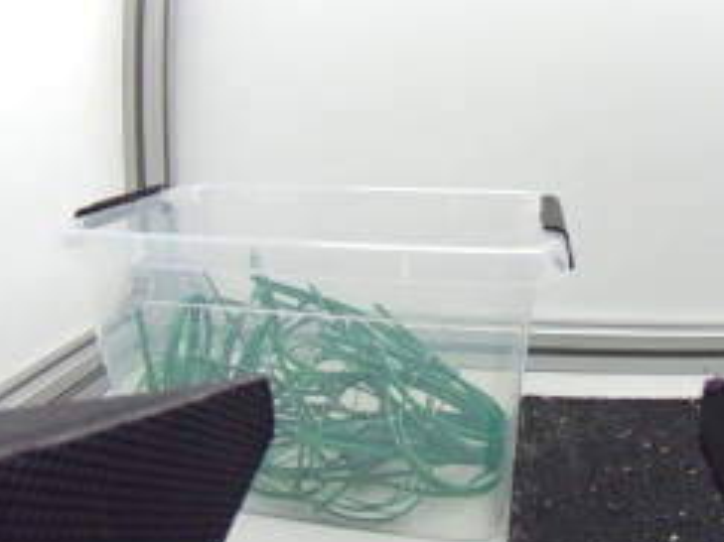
From where the picture was taken, point (216, 272) is about 334 mm away.
The segment joining point (216, 272) and point (665, 287) has a length of 442 mm.
In camera coordinates, point (436, 510) has a depth of 358 mm.
Measured from the camera, point (665, 287) is 592 mm away.
In terms of distance to the camera, between point (356, 25) and point (108, 218) the larger belongs to point (356, 25).
Point (457, 230) has a depth from the camera of 465 mm.
The distance from the camera to point (189, 174) comes out to 685 mm.
A straight line from point (457, 230) to point (436, 510) would be 196 mm long.
